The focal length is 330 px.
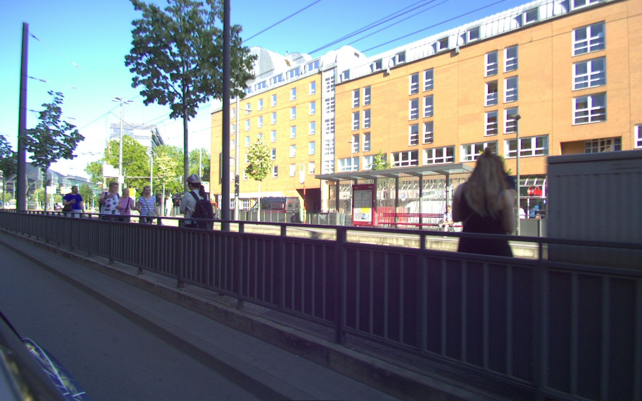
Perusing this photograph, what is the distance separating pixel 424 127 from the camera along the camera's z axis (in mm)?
35855

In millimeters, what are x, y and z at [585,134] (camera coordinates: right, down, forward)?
(21449, -5052, 26524)

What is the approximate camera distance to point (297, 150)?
159 feet

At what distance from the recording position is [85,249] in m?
7.58

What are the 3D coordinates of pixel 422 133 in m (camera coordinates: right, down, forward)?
(11.39, -6.88, 35.69)

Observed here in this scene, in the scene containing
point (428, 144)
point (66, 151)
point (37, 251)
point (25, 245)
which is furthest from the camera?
point (428, 144)

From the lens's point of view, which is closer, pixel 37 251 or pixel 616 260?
pixel 616 260

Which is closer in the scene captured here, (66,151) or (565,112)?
(66,151)

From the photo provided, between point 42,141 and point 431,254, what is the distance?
50.6ft

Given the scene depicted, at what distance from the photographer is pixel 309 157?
154ft

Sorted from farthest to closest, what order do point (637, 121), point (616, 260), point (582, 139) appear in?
1. point (582, 139)
2. point (637, 121)
3. point (616, 260)

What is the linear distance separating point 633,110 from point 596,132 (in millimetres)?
2537

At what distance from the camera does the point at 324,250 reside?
11.3 m

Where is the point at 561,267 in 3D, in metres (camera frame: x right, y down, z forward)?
(6.11, 1.66, 8.31)

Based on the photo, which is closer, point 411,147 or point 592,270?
point 592,270

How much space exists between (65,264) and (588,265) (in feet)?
41.6

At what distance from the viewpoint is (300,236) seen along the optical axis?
15.5 metres

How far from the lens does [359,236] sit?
525 inches

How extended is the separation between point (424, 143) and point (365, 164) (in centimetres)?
783

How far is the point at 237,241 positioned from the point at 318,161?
3223 centimetres

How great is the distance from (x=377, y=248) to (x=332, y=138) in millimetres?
33727

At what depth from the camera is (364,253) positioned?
10914mm

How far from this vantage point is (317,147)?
1806 inches
